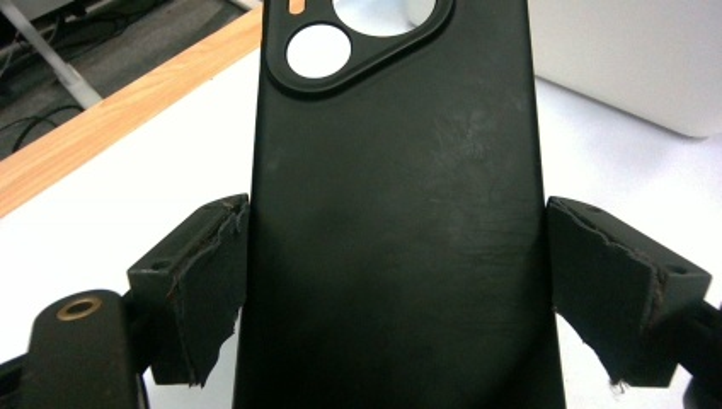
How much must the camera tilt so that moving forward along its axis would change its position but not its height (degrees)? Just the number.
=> 57
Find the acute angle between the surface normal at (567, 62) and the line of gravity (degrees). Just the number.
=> 87
